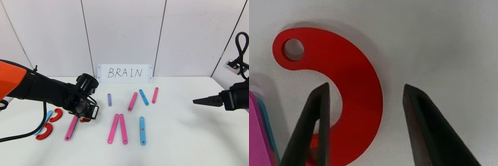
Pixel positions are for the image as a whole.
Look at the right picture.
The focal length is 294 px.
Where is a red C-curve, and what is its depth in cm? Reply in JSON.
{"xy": [349, 98], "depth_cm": 13.1}
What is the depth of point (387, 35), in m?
0.128
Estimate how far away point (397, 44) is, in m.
0.129
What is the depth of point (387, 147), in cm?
14.1
